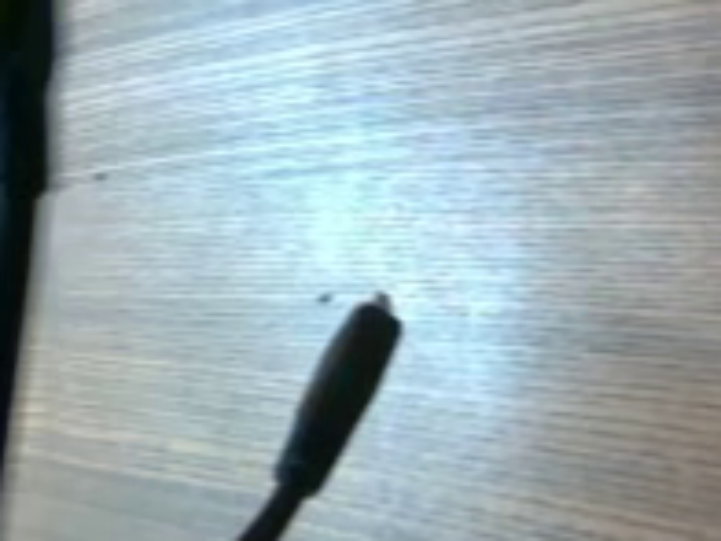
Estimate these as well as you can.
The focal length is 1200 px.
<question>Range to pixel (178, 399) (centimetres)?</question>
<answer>About 39.1 cm.</answer>
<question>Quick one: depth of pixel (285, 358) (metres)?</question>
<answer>Its depth is about 0.368 m.</answer>
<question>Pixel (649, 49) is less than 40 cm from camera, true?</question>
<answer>Yes.</answer>
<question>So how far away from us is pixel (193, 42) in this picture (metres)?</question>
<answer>Roughly 0.400 m.</answer>
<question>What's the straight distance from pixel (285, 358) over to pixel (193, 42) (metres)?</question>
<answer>Straight line: 0.114 m.</answer>
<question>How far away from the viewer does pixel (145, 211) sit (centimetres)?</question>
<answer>About 40.7 cm.</answer>
